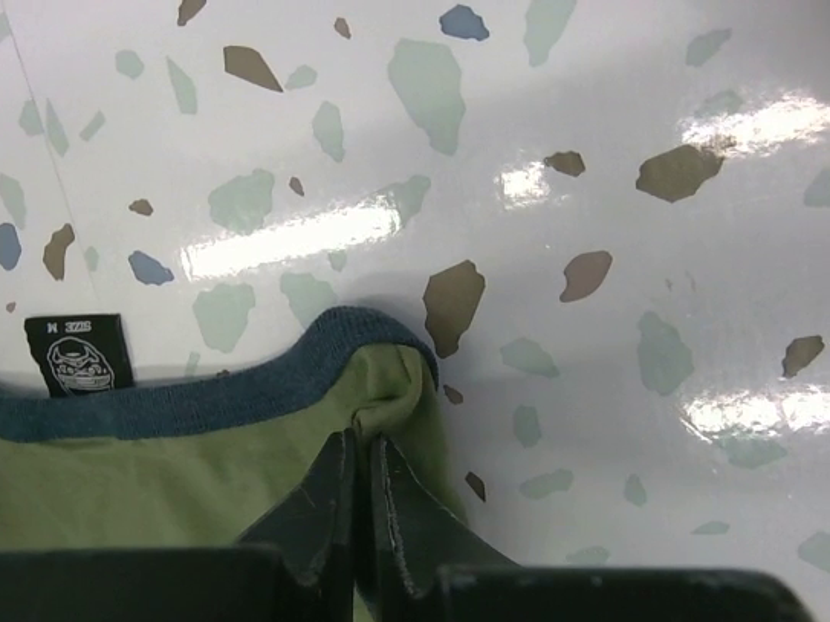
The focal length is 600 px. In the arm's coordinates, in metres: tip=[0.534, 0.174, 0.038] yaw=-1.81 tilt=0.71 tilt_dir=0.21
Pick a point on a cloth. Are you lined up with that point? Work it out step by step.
Cloth: at (176, 465)
Going straight down, the gripper lands at: (390, 424)
Gap right in the picture ≈ -0.069 m
Gap up in the picture ≈ -0.020 m
Picture right, in the arm's axes = (cos(yaw), sin(yaw)) = (cos(-1.81), sin(-1.81)) = (-0.237, -0.972)
Picture up, in the arm's axes = (-sin(yaw), cos(yaw)) = (0.972, -0.237)
Move = gap right × picture right + gap up × picture up = -0.069 × (-0.237, -0.972) + (-0.020) × (0.972, -0.237) = (-0.003, 0.072) m
New position = tip + move = (0.534, 0.174) + (-0.003, 0.072) = (0.531, 0.246) m
Length of the move = √((-0.003)² + 0.072²) = 0.072 m
Lined up (within 0.02 m)? 0.072 ≥ 0.02, so no
